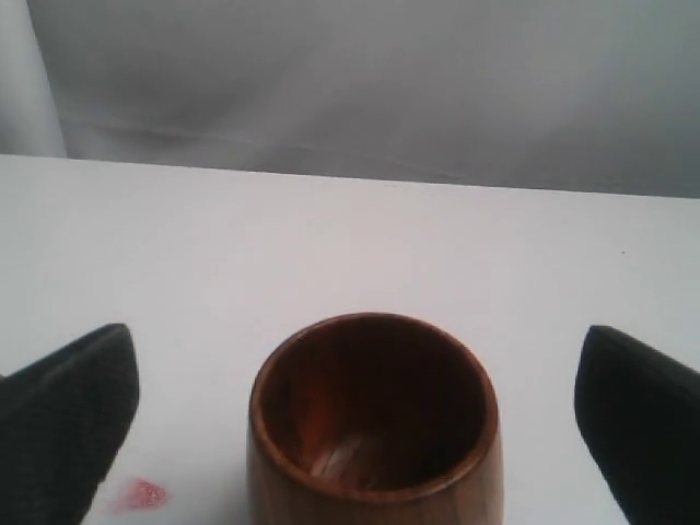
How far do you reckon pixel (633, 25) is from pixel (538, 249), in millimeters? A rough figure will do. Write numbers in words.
Two hundred forty-seven millimetres
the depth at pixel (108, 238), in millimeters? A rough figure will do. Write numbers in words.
Three hundred seventy millimetres
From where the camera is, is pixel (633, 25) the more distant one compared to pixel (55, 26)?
Nope
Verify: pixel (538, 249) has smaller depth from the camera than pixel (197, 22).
Yep
